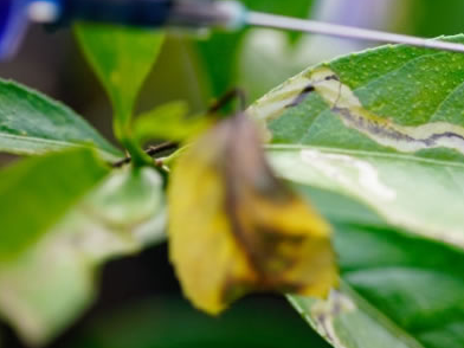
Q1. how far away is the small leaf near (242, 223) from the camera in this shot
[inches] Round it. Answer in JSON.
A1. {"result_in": 4}

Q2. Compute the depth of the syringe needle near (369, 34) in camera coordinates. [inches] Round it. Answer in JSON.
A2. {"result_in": 5}

